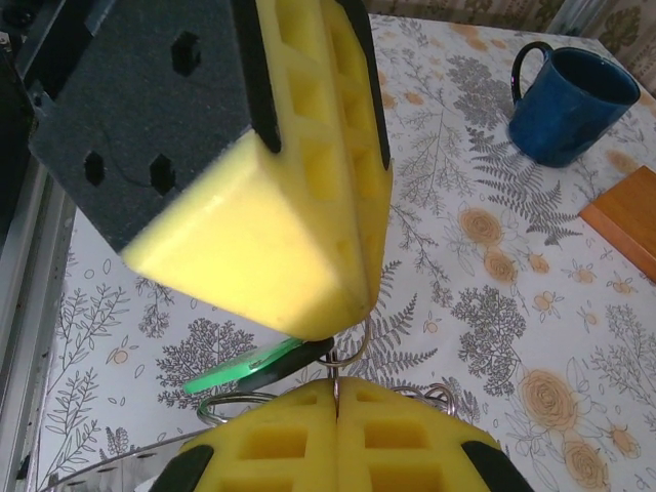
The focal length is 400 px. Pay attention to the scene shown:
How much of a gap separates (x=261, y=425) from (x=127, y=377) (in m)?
0.195

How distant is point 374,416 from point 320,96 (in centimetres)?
5.7

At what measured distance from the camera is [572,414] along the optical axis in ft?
0.887

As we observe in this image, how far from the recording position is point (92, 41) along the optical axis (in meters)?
0.064

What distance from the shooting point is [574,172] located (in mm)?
425

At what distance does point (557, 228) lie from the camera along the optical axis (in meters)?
0.371

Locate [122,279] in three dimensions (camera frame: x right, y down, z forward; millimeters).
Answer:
(-137, 22, 261)

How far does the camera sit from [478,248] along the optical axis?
33.7 cm

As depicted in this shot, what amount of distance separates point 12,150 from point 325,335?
32.2 centimetres

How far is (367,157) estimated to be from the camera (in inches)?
3.36

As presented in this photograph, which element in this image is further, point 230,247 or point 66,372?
point 66,372

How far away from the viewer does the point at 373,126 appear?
3.47 inches

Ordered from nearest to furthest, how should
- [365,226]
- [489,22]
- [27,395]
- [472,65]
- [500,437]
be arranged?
[365,226], [27,395], [500,437], [472,65], [489,22]

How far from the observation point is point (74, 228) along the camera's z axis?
0.274m

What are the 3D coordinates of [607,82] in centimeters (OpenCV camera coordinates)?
(27.7, -16.4, 39.7)

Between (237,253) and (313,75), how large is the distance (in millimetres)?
33

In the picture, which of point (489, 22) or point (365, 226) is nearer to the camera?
point (365, 226)
